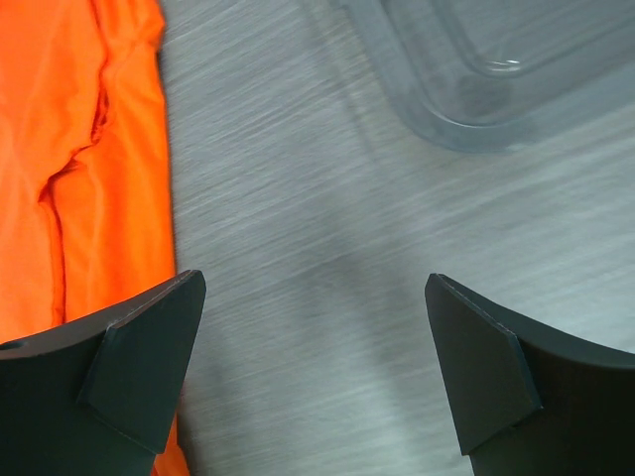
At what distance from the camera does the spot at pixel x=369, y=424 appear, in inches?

approximately 9.5 inches

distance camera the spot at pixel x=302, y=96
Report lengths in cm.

approximately 27.6 centimetres

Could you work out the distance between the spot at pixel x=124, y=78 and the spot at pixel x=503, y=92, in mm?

approximately 279 millimetres

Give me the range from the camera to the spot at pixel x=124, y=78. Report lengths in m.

approximately 0.305 metres

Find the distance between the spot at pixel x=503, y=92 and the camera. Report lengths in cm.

approximately 23.6 centimetres

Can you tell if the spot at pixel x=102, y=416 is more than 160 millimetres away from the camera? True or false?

false

